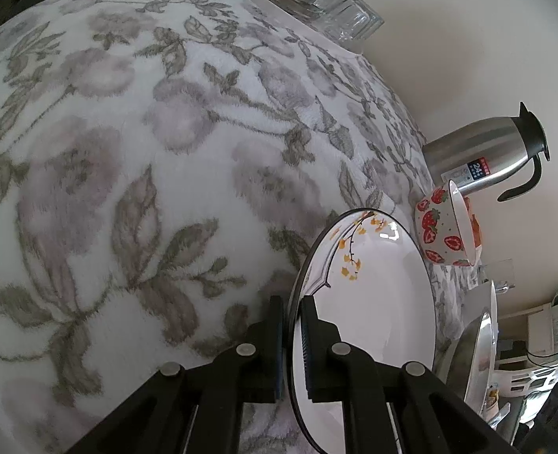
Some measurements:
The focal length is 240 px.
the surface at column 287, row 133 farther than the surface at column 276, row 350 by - 3.8 in.
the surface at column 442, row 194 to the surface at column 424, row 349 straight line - 6.8 in.
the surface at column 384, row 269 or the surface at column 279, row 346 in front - The surface at column 279, row 346.
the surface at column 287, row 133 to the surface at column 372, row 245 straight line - 4.3 in.
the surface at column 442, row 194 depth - 9.2 in.
